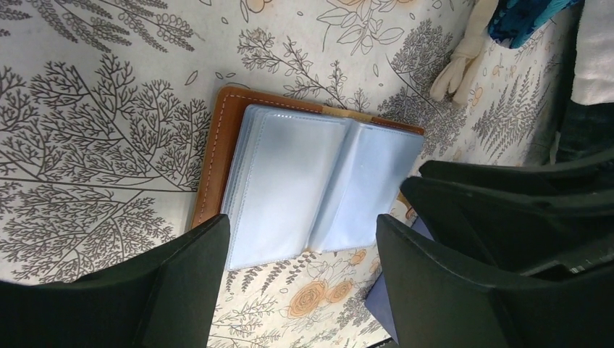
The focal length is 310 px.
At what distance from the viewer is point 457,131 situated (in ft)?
0.909

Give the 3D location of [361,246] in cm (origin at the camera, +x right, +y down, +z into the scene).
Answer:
(4.1, 5.3, 24.0)

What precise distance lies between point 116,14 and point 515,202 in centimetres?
19.8

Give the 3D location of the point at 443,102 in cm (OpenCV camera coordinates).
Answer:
(10.5, -5.8, 24.1)

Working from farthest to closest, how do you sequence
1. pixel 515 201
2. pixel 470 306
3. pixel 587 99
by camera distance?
pixel 587 99, pixel 515 201, pixel 470 306

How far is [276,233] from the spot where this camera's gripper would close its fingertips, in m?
0.040

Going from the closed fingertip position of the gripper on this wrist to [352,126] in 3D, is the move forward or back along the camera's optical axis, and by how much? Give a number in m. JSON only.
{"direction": "forward", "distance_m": 0.032}

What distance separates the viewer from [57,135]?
0.361 feet

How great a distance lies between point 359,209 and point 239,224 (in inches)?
3.50

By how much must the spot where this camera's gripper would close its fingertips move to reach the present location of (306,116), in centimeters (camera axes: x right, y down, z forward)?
(0.1, -4.9, 0.8)

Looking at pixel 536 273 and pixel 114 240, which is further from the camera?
pixel 536 273

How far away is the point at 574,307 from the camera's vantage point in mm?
44

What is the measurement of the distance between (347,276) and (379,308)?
0.064m

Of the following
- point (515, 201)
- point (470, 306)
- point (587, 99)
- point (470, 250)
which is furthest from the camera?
point (587, 99)

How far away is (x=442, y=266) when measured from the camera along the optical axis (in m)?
0.082

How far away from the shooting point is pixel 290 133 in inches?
6.13

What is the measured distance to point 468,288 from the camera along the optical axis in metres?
0.066

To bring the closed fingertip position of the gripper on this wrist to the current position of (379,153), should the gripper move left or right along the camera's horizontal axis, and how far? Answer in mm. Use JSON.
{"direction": "right", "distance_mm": 47}

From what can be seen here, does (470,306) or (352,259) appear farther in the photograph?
(352,259)

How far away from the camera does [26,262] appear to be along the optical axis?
123mm

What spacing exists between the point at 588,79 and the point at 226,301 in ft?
1.222

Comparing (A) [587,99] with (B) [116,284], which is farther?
(A) [587,99]

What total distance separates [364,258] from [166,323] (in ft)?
0.738

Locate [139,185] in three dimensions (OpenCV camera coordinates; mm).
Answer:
(-74, 3, 136)

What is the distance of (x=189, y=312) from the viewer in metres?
0.099

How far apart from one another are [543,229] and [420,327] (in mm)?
113

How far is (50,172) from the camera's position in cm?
11.4
